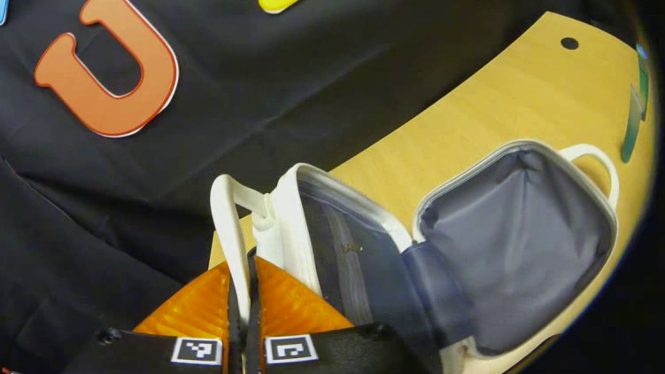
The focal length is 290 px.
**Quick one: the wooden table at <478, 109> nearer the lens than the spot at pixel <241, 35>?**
no

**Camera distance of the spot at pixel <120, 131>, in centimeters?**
39.2

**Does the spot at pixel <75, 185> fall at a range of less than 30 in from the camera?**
yes

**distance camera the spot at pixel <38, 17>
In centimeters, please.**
19.0

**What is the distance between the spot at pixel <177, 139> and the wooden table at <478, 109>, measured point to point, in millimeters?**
572

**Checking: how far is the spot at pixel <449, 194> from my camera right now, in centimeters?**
34.7

